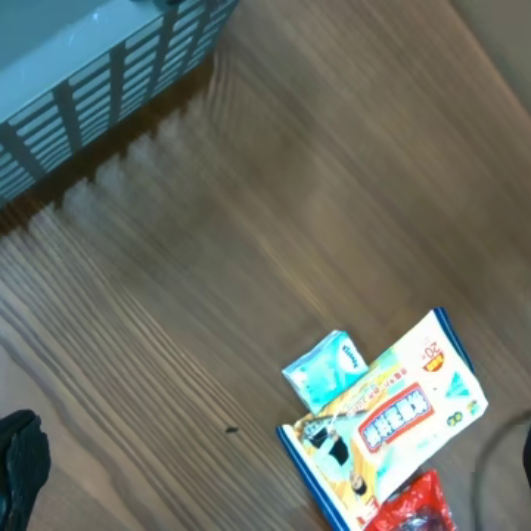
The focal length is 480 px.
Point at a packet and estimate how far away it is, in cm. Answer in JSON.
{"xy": [331, 368], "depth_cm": 47.6}
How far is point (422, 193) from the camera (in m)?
0.552
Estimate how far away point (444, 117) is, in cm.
56.5
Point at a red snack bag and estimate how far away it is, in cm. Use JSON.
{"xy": [419, 502], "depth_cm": 51.3}
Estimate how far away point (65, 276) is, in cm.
43.7
